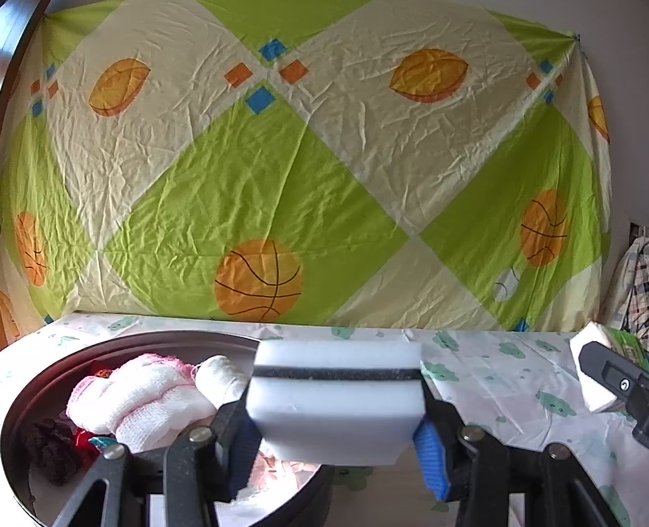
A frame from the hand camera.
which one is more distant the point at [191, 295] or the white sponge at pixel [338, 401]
the point at [191, 295]
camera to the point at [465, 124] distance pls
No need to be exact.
roughly 44 cm
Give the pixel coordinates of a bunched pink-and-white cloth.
[139, 404]
